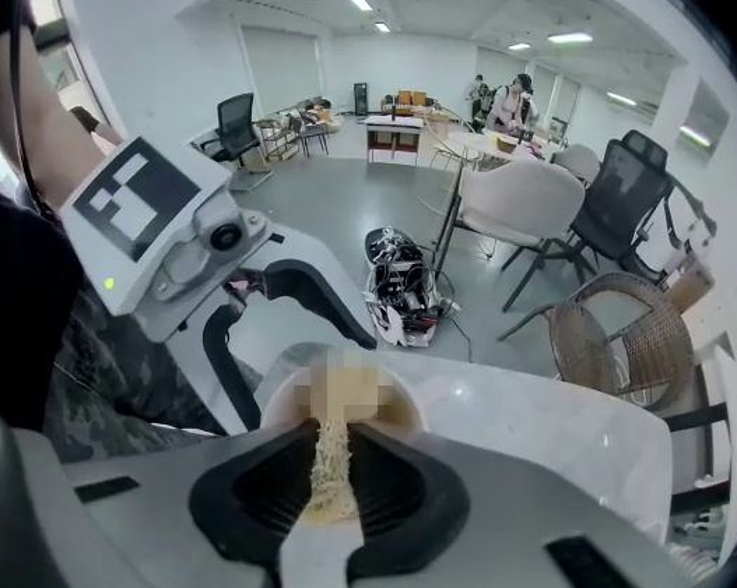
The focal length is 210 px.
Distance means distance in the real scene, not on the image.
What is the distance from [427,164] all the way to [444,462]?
2745mm

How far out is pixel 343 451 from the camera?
0.088 metres

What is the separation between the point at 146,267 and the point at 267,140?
3667 millimetres

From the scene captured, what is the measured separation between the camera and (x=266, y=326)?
1004 millimetres

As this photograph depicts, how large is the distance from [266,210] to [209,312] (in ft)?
6.337

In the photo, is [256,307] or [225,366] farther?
[256,307]

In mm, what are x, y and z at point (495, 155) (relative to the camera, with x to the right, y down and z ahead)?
(583, -622, 822)

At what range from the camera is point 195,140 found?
1449mm

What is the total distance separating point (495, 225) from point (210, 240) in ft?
3.146

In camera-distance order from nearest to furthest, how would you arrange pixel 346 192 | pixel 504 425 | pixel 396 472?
pixel 396 472 → pixel 504 425 → pixel 346 192

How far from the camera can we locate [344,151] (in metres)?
2.625

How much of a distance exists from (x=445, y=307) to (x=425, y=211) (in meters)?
0.922

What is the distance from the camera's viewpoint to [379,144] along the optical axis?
2.201 m

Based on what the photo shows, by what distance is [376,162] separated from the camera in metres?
2.274

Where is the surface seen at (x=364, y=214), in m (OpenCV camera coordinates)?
(-0.023, -0.614, 1.597)

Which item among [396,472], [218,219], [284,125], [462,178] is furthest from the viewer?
[284,125]

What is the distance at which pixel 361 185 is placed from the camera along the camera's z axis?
1909 millimetres

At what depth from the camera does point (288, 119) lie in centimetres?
261.9

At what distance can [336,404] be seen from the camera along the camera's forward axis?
100mm

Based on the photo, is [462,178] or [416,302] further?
[416,302]

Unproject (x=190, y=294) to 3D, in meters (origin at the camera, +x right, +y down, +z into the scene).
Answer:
(-0.099, -0.002, 0.095)

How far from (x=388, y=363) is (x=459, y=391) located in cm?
7.3

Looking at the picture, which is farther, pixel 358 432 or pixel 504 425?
pixel 504 425
